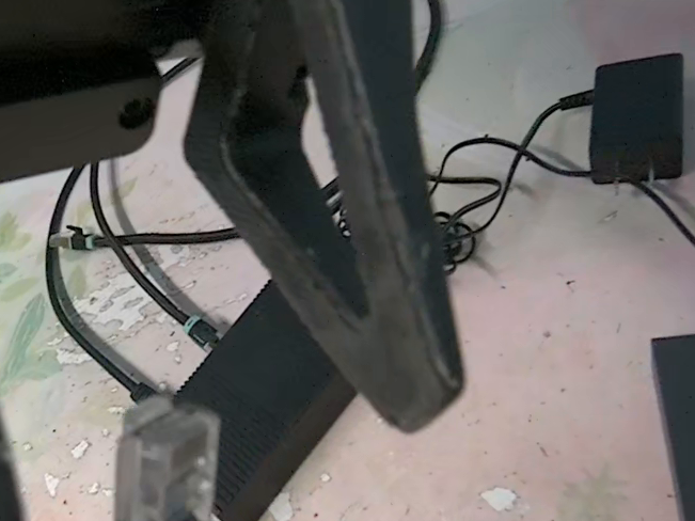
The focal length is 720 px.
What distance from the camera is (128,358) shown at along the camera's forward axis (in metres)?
0.416

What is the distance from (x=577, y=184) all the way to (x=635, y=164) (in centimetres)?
2.8

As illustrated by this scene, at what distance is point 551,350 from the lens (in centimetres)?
34.6

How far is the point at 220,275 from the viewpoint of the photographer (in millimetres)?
430

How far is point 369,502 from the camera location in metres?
0.326

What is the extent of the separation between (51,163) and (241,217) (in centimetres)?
3.4

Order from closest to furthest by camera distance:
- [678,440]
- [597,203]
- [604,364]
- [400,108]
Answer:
[400,108] < [678,440] < [604,364] < [597,203]

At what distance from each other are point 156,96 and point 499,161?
0.318 metres

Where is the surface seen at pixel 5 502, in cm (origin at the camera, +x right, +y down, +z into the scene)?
(-3.5, 2.4, 6.8)

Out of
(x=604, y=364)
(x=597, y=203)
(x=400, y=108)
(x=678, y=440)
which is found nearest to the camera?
(x=400, y=108)

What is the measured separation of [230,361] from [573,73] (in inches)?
9.17

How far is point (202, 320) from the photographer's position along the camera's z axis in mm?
393

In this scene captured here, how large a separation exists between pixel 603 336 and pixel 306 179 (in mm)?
247

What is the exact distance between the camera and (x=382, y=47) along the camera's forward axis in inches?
3.90

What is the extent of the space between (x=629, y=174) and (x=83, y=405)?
0.987 feet

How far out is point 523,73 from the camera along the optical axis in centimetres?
44.7

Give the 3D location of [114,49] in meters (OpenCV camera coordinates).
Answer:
(-0.037, -0.031, 0.110)

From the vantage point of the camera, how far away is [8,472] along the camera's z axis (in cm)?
6.8

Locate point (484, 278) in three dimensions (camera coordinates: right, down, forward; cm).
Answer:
(5.9, 0.9, 37.7)

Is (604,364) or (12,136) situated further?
(604,364)

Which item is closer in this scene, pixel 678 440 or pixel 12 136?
pixel 12 136

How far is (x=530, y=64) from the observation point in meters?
0.450
